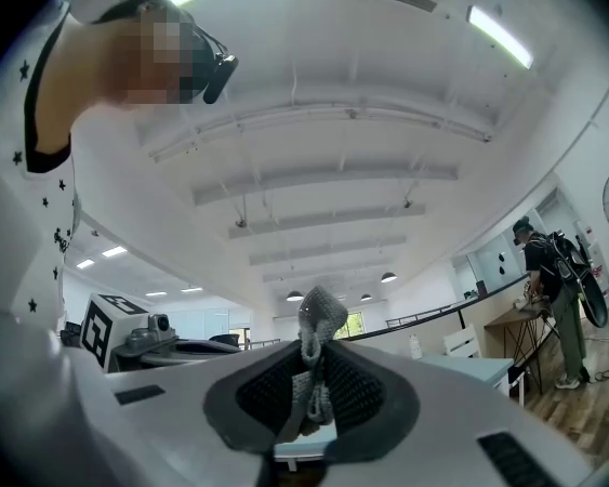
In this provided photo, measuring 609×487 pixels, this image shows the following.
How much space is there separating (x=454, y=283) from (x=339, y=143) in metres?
4.627

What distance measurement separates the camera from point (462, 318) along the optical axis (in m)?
1.014

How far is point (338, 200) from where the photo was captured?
3.570 m

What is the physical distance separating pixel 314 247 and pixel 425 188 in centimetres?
356.2

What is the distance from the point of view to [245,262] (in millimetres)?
4874

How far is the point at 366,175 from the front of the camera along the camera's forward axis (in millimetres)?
2812

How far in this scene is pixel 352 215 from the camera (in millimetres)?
4021

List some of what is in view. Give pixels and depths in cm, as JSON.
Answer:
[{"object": "cloth", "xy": [320, 314], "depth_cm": 9.7}]

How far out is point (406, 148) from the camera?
2414 millimetres

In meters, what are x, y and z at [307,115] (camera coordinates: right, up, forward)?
(0.014, 1.622, 1.804)

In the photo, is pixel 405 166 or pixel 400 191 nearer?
pixel 405 166

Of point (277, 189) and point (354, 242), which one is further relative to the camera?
point (354, 242)

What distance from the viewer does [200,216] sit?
3149mm

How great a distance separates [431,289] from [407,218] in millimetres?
2361

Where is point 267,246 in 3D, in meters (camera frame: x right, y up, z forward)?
(-1.059, -0.072, 4.667)

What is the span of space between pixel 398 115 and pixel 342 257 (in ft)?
14.815

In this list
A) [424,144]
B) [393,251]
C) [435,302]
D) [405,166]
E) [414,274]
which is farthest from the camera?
[393,251]

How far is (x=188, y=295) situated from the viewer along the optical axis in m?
5.207
